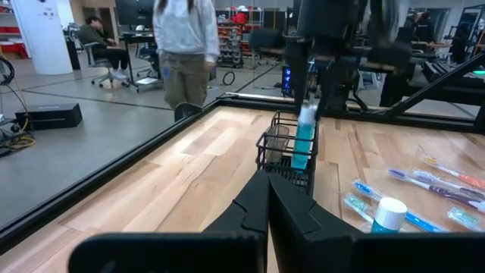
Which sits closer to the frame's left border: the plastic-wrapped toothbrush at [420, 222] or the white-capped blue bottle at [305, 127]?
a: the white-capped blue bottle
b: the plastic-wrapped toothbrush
a
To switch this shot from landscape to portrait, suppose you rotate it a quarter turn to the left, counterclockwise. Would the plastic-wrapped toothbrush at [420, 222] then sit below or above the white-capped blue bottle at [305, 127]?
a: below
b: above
b
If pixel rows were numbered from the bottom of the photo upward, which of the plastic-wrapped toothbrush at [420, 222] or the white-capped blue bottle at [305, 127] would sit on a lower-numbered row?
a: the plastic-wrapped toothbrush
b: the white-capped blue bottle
a
